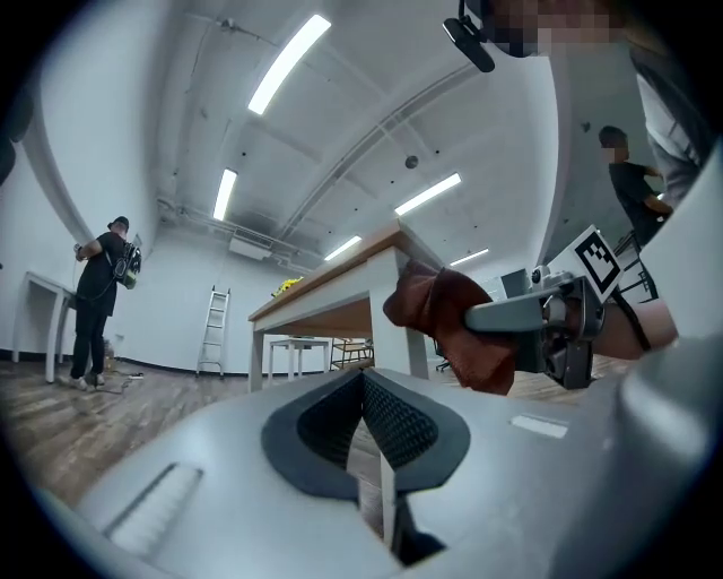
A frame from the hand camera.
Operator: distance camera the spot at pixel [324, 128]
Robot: Approx. 1954 millimeters
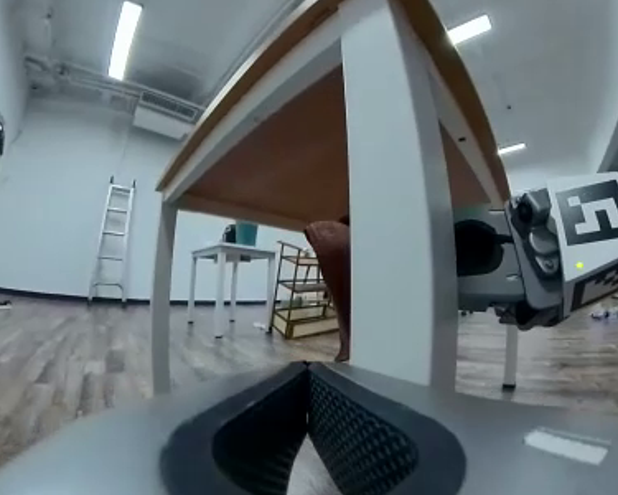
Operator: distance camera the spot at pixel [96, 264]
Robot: Approx. 2822 millimeters
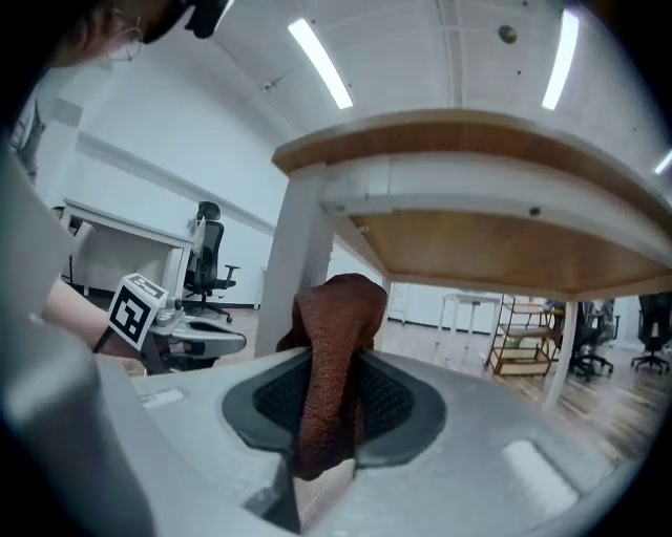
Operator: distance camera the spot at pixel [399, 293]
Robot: Approx. 3857 millimeters
